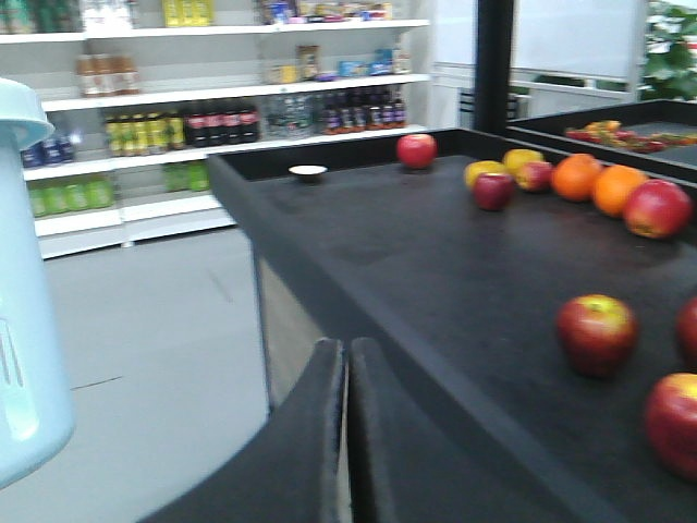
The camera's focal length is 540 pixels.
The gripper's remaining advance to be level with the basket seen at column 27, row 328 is 9.8 cm.
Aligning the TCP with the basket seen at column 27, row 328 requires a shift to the left.
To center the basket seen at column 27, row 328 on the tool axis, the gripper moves 13.0 cm left and 4.2 cm down.
